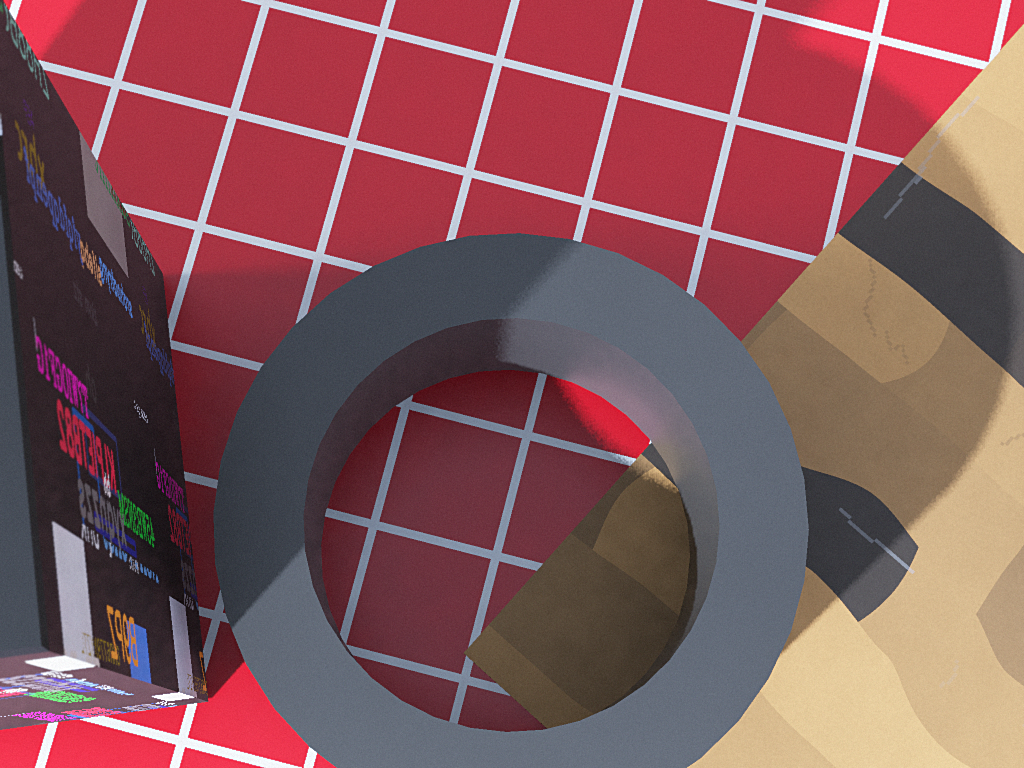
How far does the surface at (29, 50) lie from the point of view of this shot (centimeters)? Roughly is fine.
29 cm.

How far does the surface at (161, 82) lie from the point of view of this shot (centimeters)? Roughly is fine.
43 cm.

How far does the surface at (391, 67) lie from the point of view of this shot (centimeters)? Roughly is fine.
43 cm.

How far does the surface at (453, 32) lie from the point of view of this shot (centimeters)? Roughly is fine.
44 cm.

